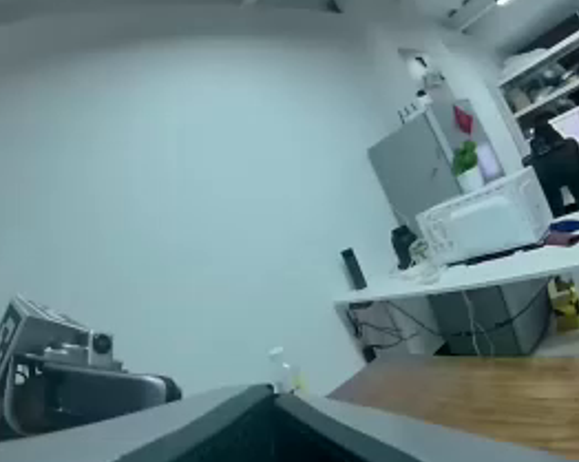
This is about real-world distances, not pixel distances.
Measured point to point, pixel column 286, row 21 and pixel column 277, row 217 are 1.5 m apart.
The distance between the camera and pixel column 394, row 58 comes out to 2.2 m.
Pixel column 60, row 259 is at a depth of 1.2 m.
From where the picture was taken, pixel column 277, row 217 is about 1.7 m away.
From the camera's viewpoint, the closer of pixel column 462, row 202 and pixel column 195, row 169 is pixel column 462, row 202.
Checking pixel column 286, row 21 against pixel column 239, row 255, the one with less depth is pixel column 239, row 255.
